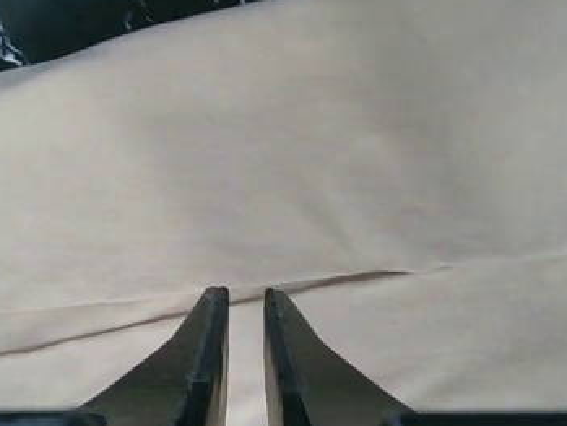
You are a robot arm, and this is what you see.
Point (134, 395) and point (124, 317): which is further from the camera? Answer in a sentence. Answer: The more distant is point (124, 317).
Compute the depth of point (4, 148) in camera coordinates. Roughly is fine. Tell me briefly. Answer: Roughly 26 centimeters.
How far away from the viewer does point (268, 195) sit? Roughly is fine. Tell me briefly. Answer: Close to 25 centimeters.
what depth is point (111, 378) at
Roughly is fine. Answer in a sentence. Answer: The depth is 28 centimeters.
